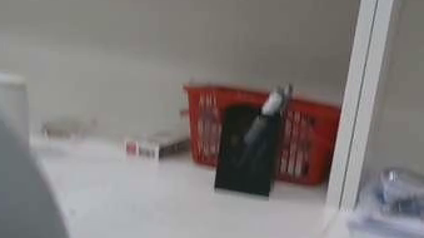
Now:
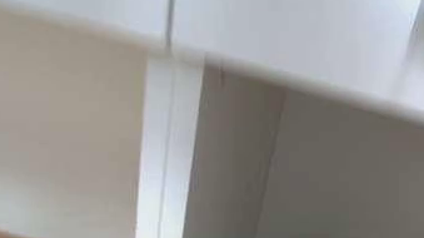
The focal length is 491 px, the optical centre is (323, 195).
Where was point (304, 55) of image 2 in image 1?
out of view
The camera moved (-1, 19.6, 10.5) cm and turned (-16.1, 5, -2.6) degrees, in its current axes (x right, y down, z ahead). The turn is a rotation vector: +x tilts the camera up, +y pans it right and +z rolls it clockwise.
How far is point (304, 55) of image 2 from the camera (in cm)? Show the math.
In image 1: out of view, so can't triangulate
Depth by eye ≈ 27.8 cm
